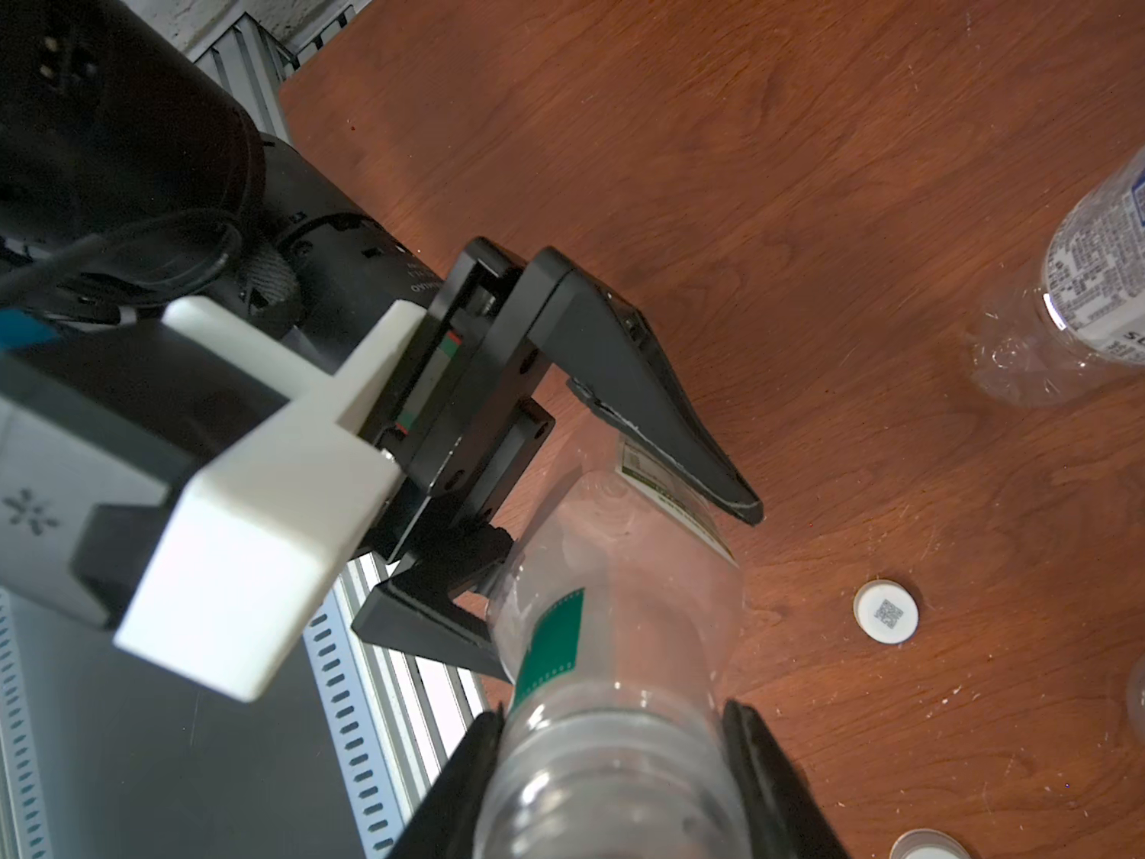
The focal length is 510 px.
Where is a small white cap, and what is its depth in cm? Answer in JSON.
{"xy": [883, 602], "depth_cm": 28.3}
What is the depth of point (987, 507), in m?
0.28
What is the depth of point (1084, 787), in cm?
25.8
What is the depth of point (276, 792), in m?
0.40
